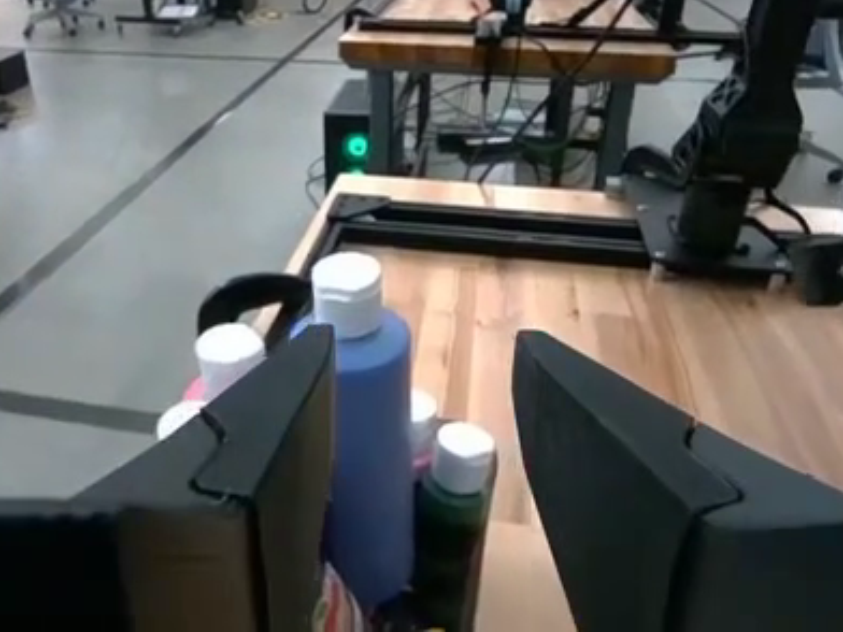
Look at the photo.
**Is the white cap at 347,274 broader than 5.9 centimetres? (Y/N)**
N

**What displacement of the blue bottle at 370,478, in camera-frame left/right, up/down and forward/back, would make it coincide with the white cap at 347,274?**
1.0 centimetres to the left, then 8.7 centimetres up, then 2.0 centimetres back

